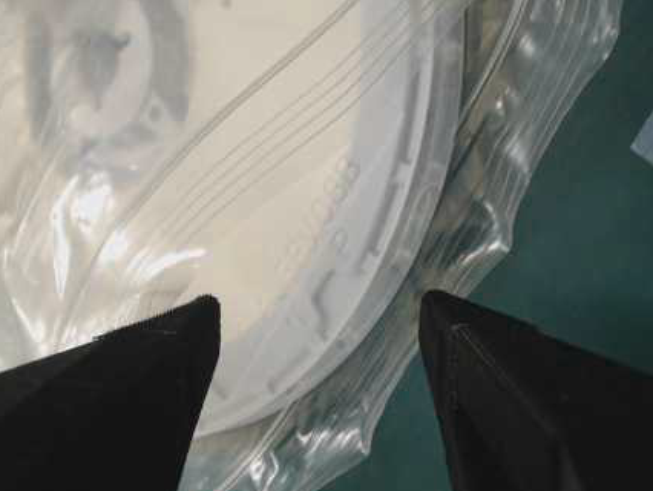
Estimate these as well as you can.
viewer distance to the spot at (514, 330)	12.4 cm
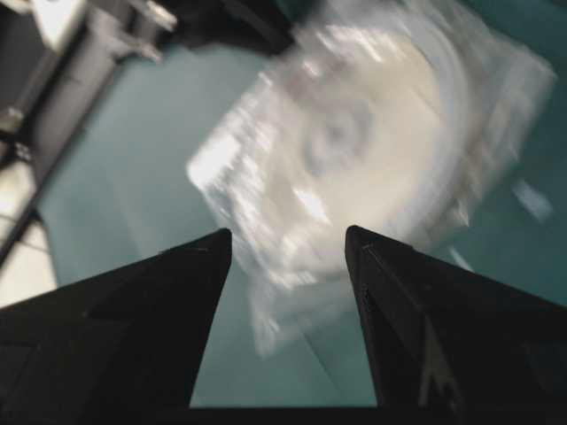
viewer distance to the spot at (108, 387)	8.4 cm
